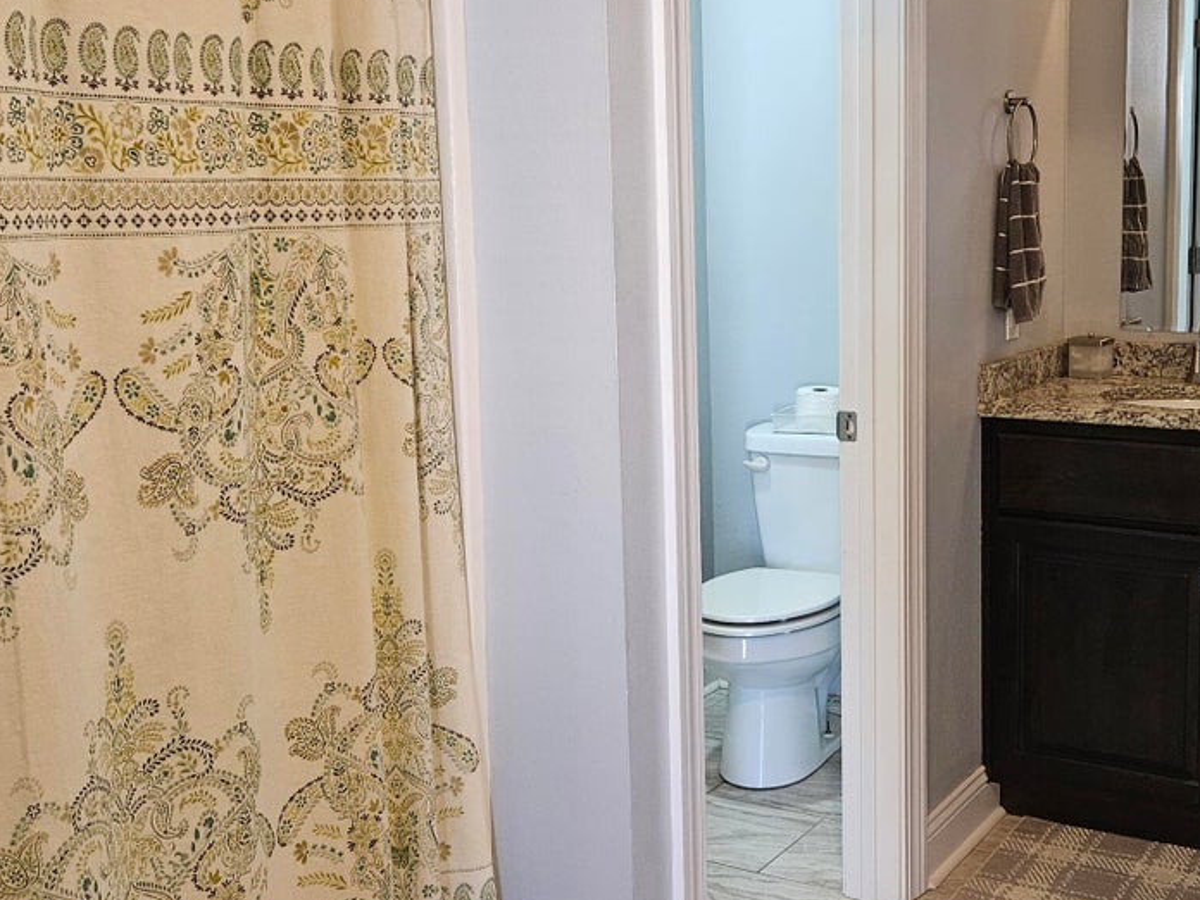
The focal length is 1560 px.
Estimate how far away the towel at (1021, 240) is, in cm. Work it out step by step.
Opposite edges: (1018, 160), (1018, 322)
True size: about 34.3 cm
Apparent size = 322 - 160 = 162 px
Distance = focal length * true size / apparent size = 1560 * 34.3 / 162 = 330.3 cm
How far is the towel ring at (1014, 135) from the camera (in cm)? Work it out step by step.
Opposite edges: (1021, 93), (1023, 165)
True size: about 15.1 cm
Apparent size = sqrt((1023 - 1021)^2 + (165 - 93)^2) = 72 px
Distance = focal length * true size / apparent size = 1560 * 15.1 / 72 = 327.2 cm
